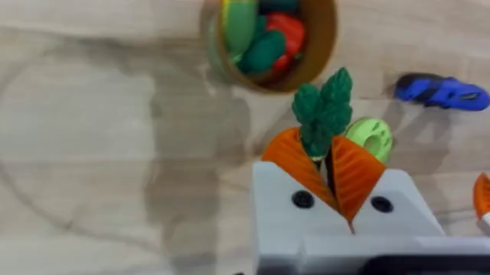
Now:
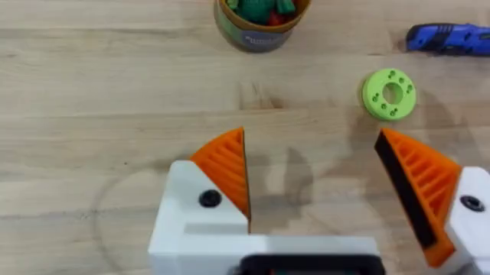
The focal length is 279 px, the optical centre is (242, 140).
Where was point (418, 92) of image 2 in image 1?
[393, 142]
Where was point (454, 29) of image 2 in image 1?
[442, 86]
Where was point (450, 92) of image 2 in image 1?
[420, 140]
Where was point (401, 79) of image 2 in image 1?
[382, 132]
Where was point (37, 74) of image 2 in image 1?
out of view
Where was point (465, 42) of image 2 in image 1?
[447, 100]
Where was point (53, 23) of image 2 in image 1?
out of view
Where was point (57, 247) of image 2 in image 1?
out of view
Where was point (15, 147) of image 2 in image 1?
out of view
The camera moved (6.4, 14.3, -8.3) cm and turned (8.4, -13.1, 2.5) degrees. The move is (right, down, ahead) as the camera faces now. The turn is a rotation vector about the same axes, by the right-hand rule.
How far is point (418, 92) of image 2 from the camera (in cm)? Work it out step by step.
In image 1: (393, 142)
Lens distortion: small
Without the rotation = (393, 142) rotated by (-8.4, 13.1, -2.5) degrees = (492, 178)
Shift in y = 178 - 92 = 86 px
Pixels from centre = 178 - 140 = 38 px
Depth = (focal length · move down - pixels from centre · move ahead) / shift = (279 · 14.3 - 38 · (-8.3)) / 86 = (3989.7 - (-315.4)) / 86 = 4305.1 / 86 = 50.1 cm
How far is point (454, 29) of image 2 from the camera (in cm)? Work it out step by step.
In image 1: (442, 86)
Lens distortion: small
Without the rotation = (442, 86) rotated by (-8.4, 13.1, -2.5) degrees = (551, 108)
Shift in x = 551 - 454 = 97 px
Pixels from centre = 551 - 242 = 309 px
Depth = (focal length · move right - pixels from centre · move ahead) / shift = (279 · 6.4 - 309 · (-8.3)) / 97 = (1785.6 - (-2564.7)) / 97 = 4350.3 / 97 = 44.8 cm
